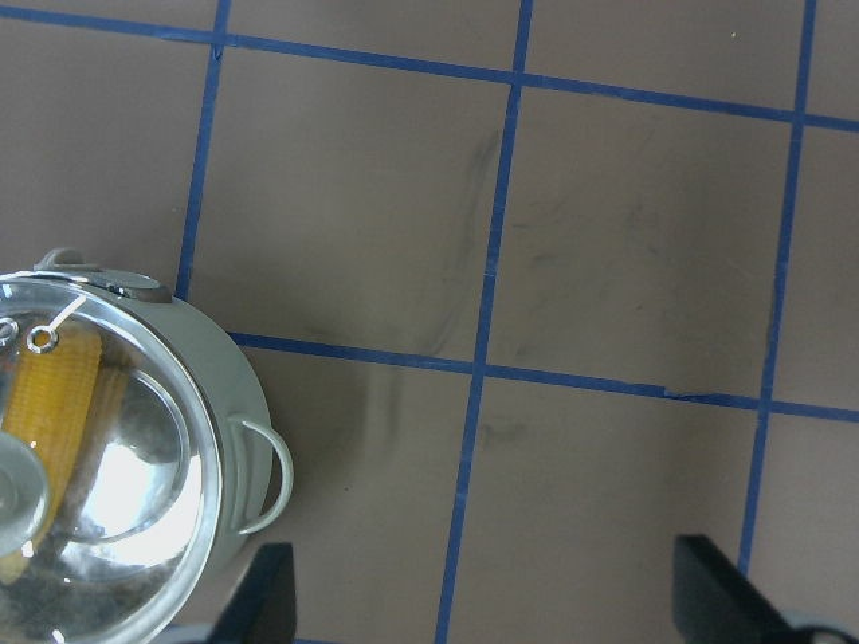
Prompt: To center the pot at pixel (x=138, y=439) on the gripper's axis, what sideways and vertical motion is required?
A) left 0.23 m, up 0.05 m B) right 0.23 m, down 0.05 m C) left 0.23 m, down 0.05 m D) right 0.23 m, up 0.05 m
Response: C

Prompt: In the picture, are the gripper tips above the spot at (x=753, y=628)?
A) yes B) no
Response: A

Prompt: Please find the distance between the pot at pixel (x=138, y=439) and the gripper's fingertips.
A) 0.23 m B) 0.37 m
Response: B

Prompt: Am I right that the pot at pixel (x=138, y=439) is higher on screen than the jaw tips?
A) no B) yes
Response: B

